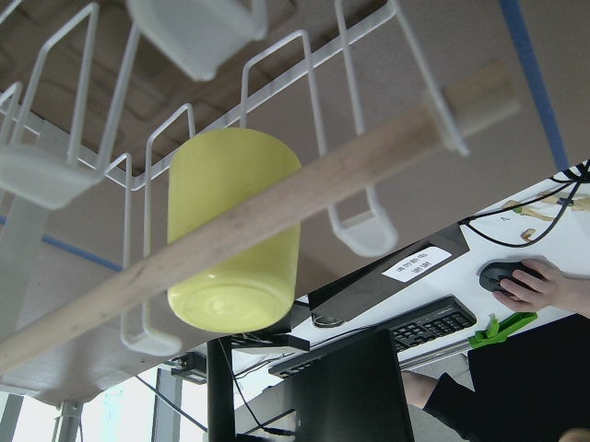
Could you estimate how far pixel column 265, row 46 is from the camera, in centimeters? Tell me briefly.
Pixel column 265, row 46 has a depth from the camera of 26.3 centimeters.
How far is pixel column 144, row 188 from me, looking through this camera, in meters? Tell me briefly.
Pixel column 144, row 188 lies at roughly 0.345 meters from the camera.
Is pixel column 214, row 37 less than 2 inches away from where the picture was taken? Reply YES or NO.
NO
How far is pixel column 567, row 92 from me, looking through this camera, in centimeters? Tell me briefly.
The camera is separated from pixel column 567, row 92 by 31.9 centimeters.
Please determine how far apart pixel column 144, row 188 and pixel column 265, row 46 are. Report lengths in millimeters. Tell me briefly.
The distance from pixel column 144, row 188 to pixel column 265, row 46 is 155 millimeters.
